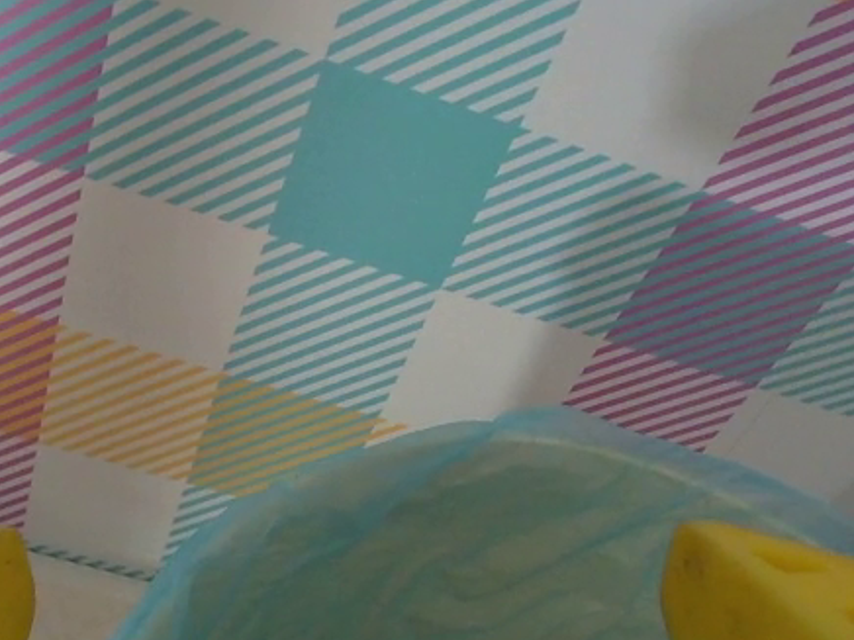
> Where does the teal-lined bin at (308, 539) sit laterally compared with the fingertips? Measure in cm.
0.8 centimetres to the left
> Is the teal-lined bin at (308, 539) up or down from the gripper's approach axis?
down
